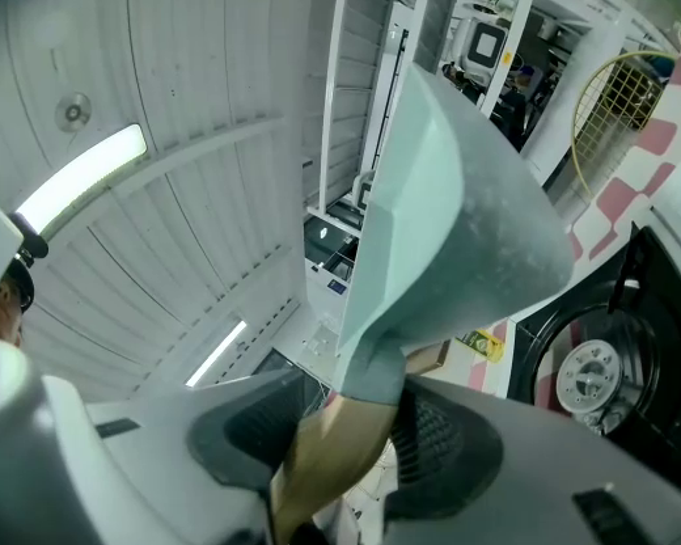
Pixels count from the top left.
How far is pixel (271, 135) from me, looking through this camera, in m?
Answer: It's 1.949 m away.
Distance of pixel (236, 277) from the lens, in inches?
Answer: Depth: 106.2 in.
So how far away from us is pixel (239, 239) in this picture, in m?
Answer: Roughly 2.409 m.
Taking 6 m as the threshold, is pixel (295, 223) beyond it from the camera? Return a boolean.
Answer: false
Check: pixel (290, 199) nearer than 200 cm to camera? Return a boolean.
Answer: false
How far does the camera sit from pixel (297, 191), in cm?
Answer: Roughly 252.7 cm.
